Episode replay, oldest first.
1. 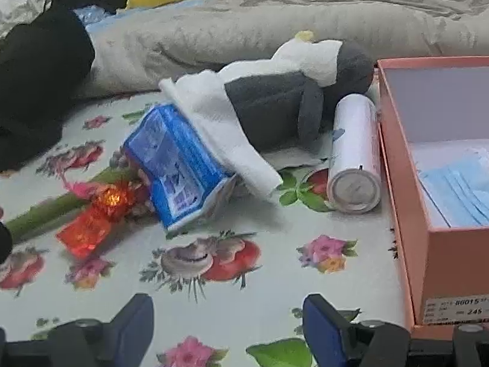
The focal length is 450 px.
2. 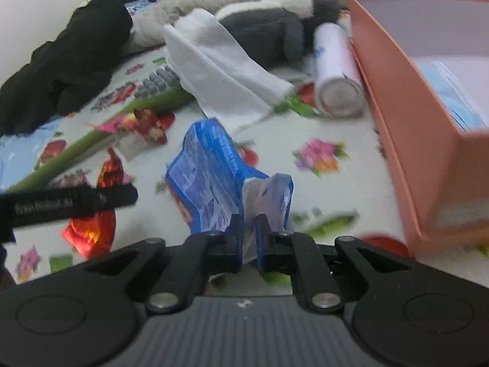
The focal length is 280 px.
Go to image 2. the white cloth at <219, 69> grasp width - 9.7 centimeters.
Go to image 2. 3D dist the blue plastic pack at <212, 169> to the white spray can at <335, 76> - 19.8 centimeters.
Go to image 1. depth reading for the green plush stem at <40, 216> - 55.6 centimeters.
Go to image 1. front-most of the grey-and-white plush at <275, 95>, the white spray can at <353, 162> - The white spray can.
